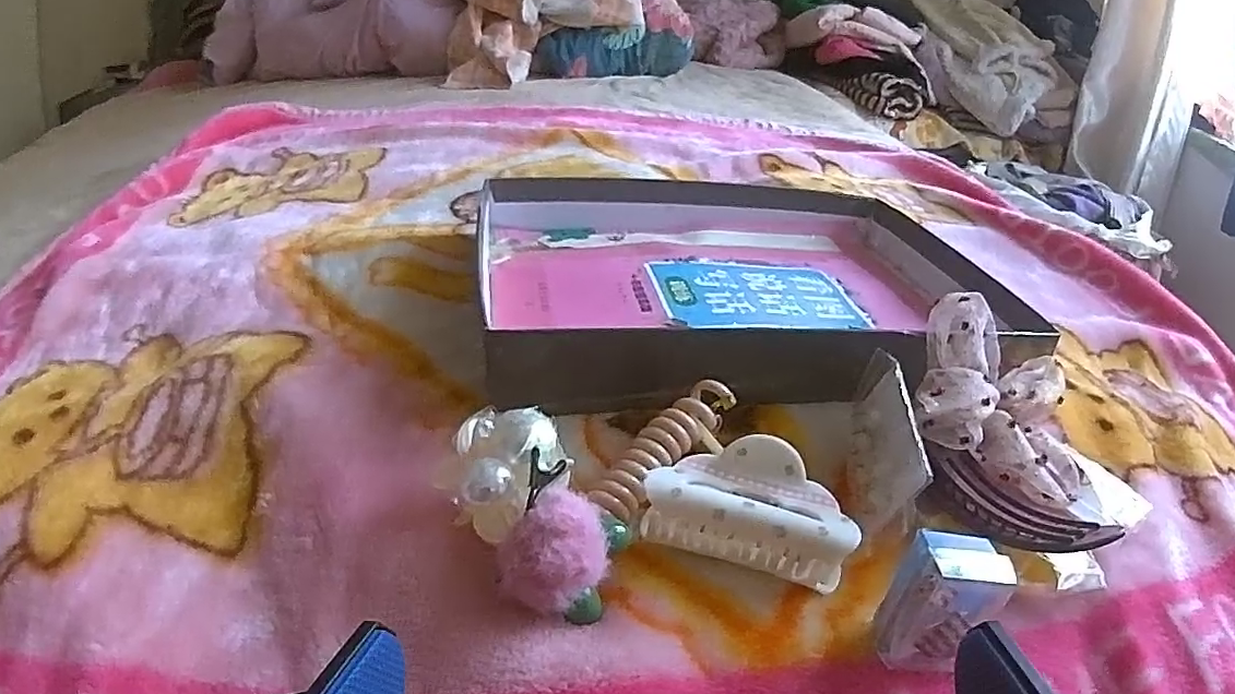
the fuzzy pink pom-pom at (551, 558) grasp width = 0.039 meters.
